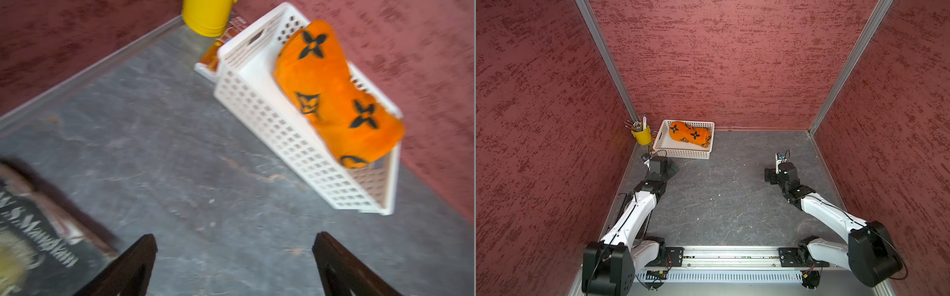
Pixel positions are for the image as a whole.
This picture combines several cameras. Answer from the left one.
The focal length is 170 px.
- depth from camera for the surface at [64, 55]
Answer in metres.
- Estimated at 0.250m.
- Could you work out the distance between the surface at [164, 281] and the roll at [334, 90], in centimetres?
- approx 35.7cm
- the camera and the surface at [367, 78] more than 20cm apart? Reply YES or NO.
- YES.
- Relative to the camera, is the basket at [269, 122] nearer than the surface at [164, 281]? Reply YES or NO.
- NO.
